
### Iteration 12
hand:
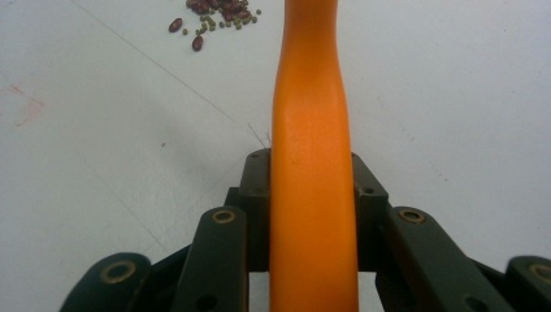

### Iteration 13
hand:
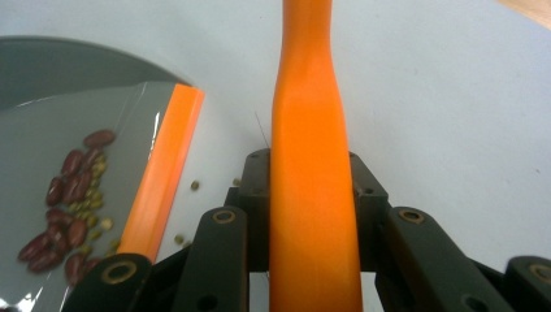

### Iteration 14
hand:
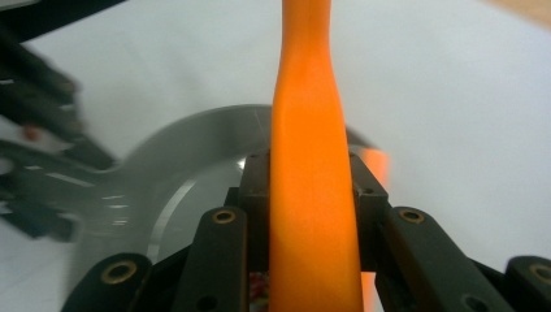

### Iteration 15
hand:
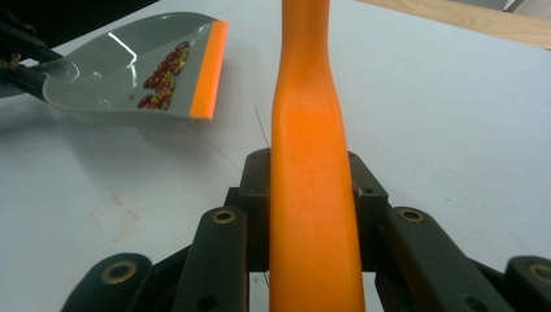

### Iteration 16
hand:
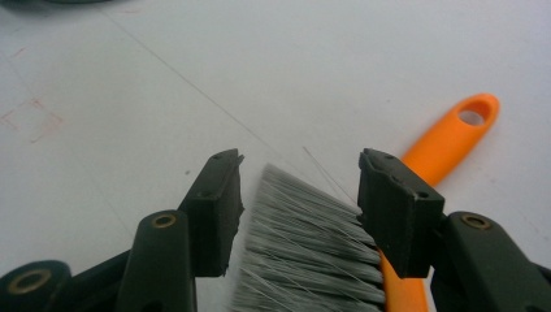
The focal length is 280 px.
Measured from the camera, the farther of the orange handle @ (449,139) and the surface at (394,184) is the orange handle @ (449,139).
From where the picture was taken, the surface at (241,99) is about 20 cm away.
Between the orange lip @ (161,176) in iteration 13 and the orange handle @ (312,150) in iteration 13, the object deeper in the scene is the orange lip.
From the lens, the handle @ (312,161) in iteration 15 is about 8 cm away.
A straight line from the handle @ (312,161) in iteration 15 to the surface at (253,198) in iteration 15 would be 2 cm long.
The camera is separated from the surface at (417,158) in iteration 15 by 22 cm.
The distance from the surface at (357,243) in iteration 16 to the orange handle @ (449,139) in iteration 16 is 8 cm.
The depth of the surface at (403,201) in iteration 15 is 20 cm.
